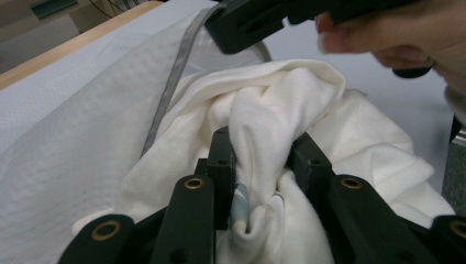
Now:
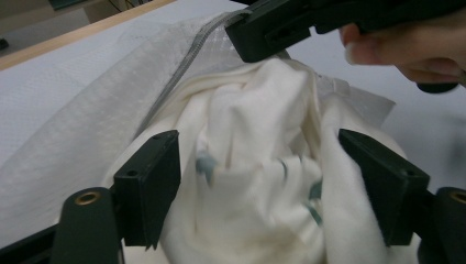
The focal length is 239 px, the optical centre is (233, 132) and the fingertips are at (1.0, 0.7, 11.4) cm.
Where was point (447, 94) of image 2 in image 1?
[421, 78]
